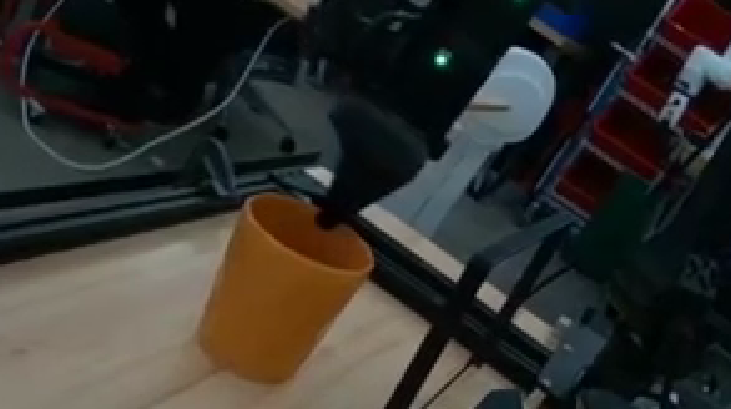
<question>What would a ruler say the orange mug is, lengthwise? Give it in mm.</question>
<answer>Roughly 110 mm</answer>
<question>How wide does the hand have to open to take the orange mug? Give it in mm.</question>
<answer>Roughly 75 mm</answer>
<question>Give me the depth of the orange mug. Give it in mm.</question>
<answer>Roughly 479 mm</answer>
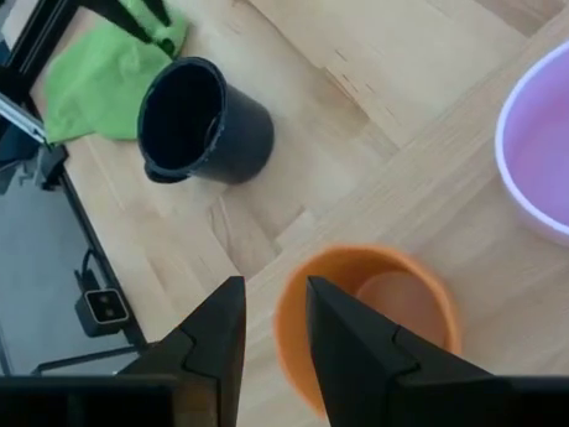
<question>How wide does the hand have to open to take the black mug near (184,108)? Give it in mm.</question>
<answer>Roughly 120 mm</answer>
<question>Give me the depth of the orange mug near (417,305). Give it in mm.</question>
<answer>Roughly 253 mm</answer>
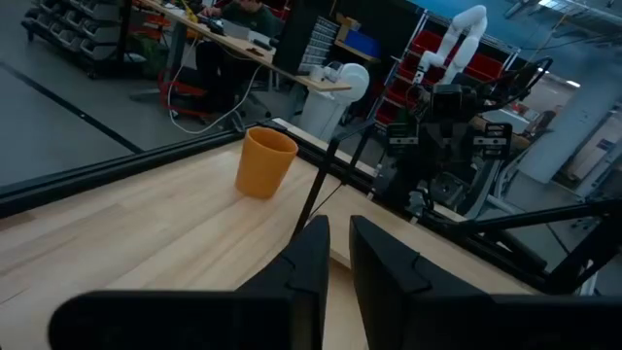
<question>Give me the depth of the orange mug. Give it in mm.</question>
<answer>Roughly 494 mm</answer>
